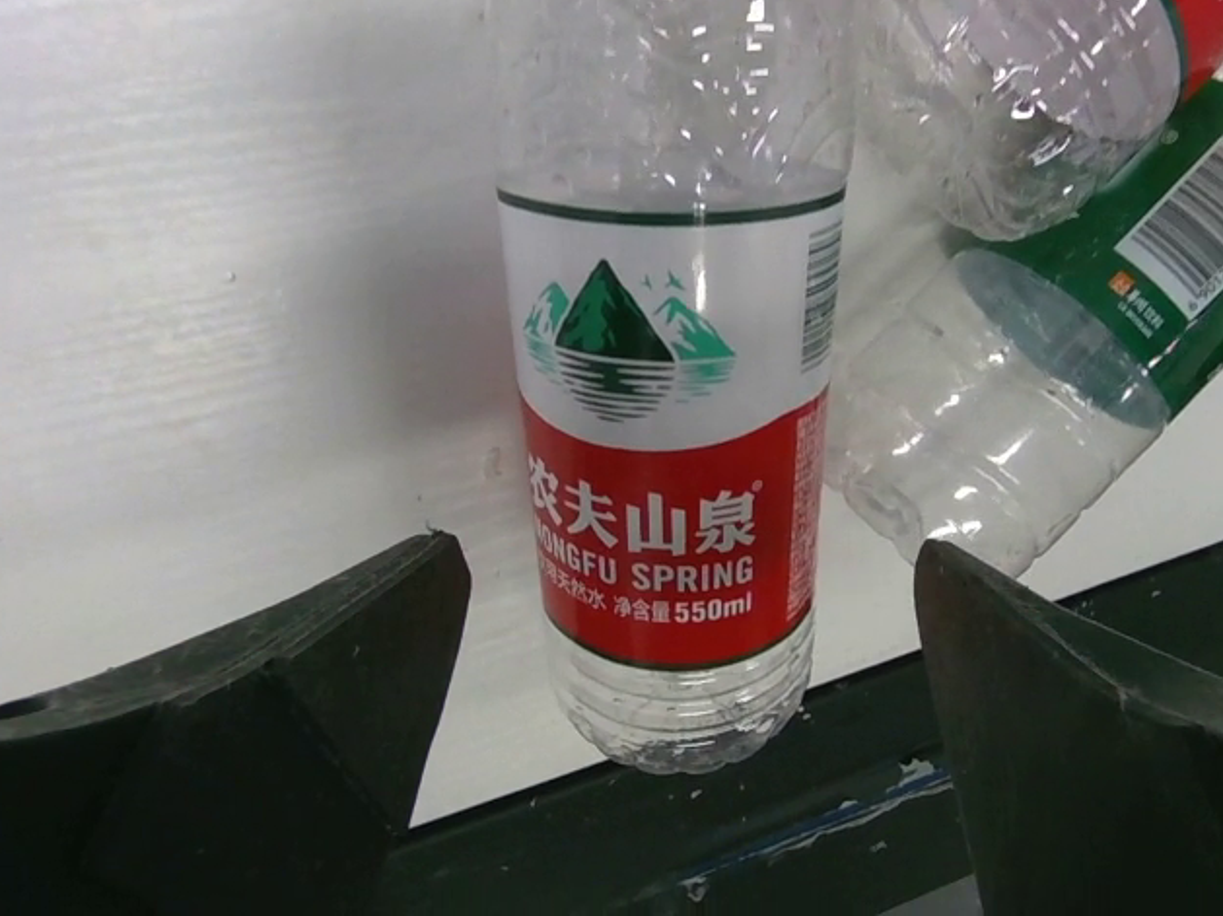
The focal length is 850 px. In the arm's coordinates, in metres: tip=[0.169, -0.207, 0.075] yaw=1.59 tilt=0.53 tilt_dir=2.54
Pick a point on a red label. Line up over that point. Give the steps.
Red label: pixel (675, 531)
Where the gripper would land: (674, 530)
Gap right in the picture ≈ 0.000 m
Gap up in the picture ≈ -0.001 m
Picture right, in the arm's axes = (cos(yaw), sin(yaw)) = (cos(1.59), sin(1.59)) = (-0.019, 1.000)
Picture up, in the arm's axes = (-sin(yaw), cos(yaw)) = (-1.000, -0.019)
Move = gap right * picture right + gap up * picture up = 0.000 * (-0.019, 1.000) + (-0.001) * (-1.000, -0.019) = (0.001, 0.000) m
Target = tip + move = (0.169, -0.207) + (0.001, 0.000) = (0.170, -0.207) m
Distance to move = sqrt(0.001^2 + 0.000^2) = 0.001 m
Lined up to begin with (within 0.02 m)? 0.001 < 0.02, so yes
